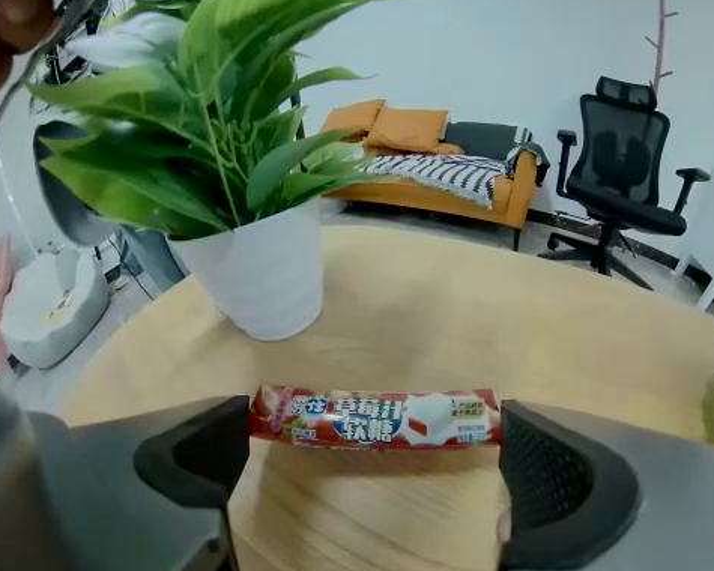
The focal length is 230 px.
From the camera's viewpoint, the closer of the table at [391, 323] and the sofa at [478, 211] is the table.
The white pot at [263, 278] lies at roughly 136 mm from the camera.
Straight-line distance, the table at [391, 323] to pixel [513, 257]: 179 mm.
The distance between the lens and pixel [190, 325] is 207 mm.
